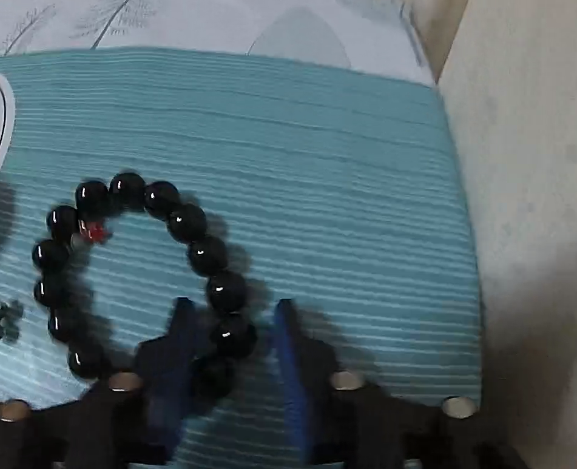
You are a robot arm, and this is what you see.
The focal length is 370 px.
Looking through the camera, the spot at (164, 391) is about 69 mm away.
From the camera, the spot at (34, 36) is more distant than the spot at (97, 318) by 63 mm.
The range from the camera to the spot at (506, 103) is 137 mm.
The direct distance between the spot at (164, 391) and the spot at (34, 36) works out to 207 mm.
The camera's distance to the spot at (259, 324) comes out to 98 mm.
